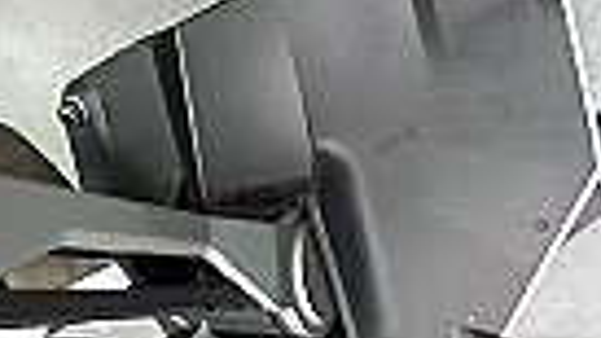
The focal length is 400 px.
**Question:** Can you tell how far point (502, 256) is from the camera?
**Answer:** I'd say 35.4 cm.

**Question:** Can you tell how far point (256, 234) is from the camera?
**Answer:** I'd say 35.3 cm.

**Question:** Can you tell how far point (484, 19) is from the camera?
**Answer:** I'd say 32.5 cm.

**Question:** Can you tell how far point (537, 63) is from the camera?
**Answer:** I'd say 31.7 cm.

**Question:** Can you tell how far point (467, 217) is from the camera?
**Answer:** I'd say 36.1 cm.

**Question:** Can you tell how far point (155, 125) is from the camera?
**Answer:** I'd say 51.4 cm.

